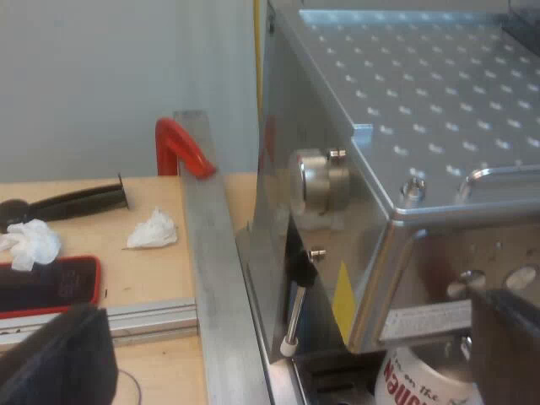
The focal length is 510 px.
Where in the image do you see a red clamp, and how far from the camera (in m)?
[181, 143], 0.660 m

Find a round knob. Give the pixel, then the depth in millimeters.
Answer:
(319, 178), 276 millimeters

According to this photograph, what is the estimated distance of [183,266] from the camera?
1.951 feet

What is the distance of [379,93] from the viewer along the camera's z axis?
0.277 meters

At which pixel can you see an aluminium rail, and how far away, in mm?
(211, 278), 525 mm

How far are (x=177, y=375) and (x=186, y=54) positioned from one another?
0.502m

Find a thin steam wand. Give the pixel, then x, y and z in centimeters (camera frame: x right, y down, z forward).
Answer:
[295, 316], at (1.5, 8.0, 40.4)

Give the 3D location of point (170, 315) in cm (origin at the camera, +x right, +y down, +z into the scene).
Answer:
(-10.5, 9.9, 51.0)

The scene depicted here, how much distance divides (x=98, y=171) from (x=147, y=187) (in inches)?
8.52

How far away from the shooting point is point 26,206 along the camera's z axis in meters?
0.615

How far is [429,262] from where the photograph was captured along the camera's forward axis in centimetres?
22.4

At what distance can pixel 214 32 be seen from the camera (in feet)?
2.565

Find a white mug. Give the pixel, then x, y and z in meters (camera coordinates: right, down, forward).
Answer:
[423,380], at (0.101, 0.114, 0.356)

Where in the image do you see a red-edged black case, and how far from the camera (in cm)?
(51, 285), 54.3 cm

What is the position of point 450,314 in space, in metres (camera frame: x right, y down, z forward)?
(0.087, 0.050, 0.259)

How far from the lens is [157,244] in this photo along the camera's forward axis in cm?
60.5

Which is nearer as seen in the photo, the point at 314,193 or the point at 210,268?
the point at 314,193

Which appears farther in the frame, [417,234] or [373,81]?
[373,81]

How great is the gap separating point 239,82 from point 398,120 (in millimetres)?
624

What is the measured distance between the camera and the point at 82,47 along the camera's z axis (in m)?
0.742

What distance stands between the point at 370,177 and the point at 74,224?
19.67 inches

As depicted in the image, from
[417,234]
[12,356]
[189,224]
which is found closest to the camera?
[12,356]

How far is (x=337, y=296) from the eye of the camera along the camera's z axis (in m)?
0.276
